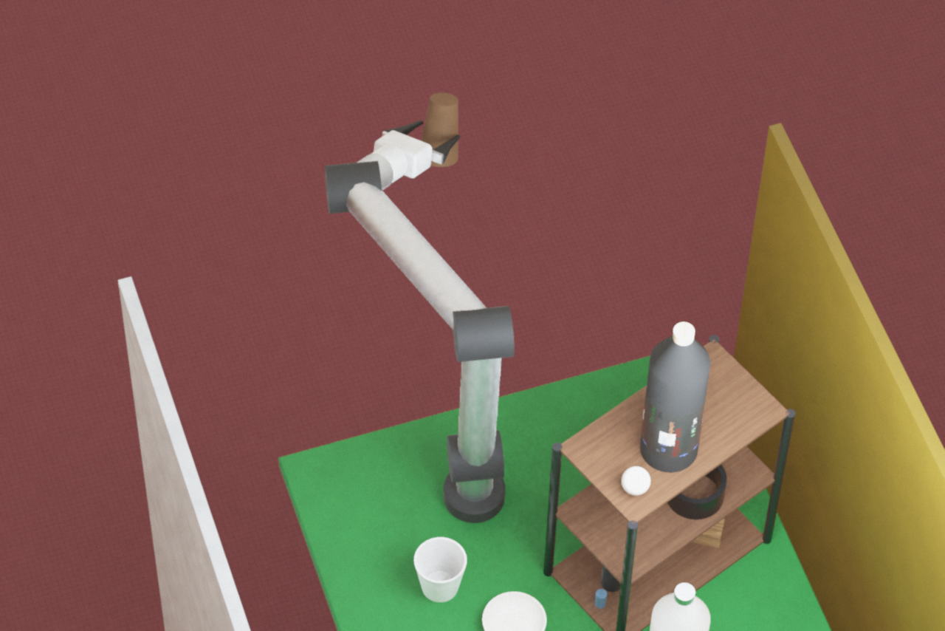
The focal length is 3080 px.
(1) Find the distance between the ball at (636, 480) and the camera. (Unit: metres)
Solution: 4.56 m
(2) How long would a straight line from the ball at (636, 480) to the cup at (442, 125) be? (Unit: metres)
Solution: 0.74 m
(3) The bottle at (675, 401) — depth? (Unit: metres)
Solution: 4.46 m
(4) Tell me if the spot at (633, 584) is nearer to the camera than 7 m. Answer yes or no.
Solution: yes
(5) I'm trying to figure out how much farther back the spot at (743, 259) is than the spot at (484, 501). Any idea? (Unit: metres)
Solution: 1.47 m
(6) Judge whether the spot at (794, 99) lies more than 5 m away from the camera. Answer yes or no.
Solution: yes
